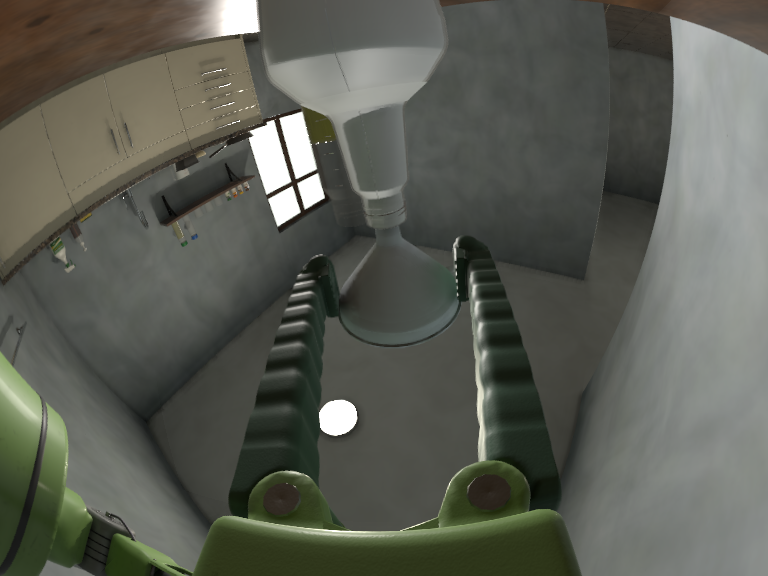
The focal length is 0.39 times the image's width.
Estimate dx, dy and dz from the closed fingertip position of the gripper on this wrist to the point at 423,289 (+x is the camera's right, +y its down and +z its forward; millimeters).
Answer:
(18, 14, -36)

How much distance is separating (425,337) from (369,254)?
0.069 metres

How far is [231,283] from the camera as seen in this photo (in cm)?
264.6

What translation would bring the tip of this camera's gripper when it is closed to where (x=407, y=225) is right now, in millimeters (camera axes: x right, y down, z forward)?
(272, -734, 3271)

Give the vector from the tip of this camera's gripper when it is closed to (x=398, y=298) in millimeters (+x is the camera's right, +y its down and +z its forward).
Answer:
(1, 20, -40)

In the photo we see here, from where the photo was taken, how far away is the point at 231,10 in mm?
123

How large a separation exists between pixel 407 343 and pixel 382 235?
0.240 ft

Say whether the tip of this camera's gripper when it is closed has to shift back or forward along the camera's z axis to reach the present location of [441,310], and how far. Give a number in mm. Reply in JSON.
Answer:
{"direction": "back", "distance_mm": 35}

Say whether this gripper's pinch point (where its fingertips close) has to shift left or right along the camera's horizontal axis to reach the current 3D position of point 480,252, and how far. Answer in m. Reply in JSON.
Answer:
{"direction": "right", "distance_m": 0.059}

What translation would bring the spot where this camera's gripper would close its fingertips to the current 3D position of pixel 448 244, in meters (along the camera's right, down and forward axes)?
(0.730, -0.485, 3.105)

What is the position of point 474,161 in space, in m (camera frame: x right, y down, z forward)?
(0.859, -1.201, 2.569)

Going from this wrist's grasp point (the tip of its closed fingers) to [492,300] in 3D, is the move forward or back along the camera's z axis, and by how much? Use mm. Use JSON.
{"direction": "back", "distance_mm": 99}

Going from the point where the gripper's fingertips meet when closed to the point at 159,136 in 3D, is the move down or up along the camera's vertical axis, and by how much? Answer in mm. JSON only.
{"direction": "up", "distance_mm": 917}

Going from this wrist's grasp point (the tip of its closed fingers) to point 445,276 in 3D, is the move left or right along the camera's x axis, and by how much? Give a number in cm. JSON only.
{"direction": "right", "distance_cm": 3.7}

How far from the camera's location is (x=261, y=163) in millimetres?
2685

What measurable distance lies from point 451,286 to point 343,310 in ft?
0.264

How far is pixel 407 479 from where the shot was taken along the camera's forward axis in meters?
1.518

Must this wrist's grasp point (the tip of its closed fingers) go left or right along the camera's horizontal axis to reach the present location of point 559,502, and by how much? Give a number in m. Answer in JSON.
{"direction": "right", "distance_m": 0.032}

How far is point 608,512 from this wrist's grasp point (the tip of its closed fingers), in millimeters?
1047

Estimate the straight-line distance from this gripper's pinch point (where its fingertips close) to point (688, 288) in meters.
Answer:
0.933
